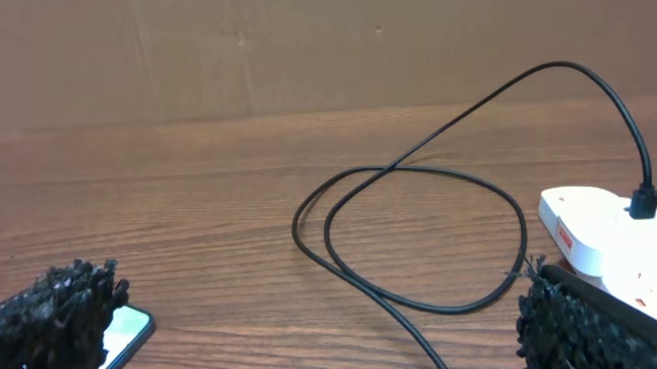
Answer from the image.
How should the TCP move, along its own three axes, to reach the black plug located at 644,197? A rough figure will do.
Measured from the fingertips in the gripper frame, the black plug located at 644,197 lies 20 centimetres to the right, 8 centimetres down and 16 centimetres forward.
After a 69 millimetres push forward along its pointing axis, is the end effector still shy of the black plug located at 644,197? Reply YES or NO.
YES
